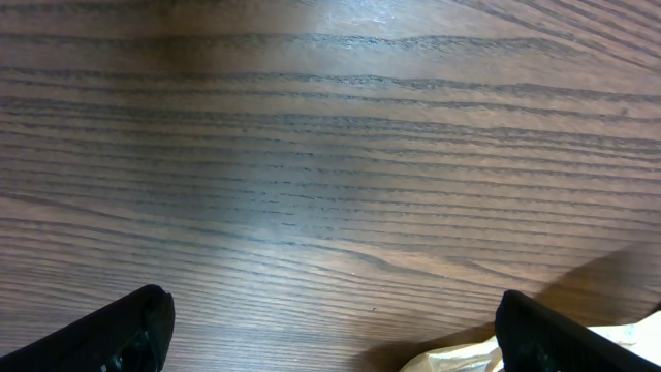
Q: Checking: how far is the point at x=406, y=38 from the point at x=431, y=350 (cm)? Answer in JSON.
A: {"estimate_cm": 19.6}
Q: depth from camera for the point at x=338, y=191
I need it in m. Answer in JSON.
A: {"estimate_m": 0.166}
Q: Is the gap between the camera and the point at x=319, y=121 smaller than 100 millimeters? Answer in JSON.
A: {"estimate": false}
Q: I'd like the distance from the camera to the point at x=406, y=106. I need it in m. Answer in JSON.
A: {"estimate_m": 0.150}
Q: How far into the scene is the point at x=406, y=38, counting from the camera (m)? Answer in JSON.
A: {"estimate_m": 0.136}
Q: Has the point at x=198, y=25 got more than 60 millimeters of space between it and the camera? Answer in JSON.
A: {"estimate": true}
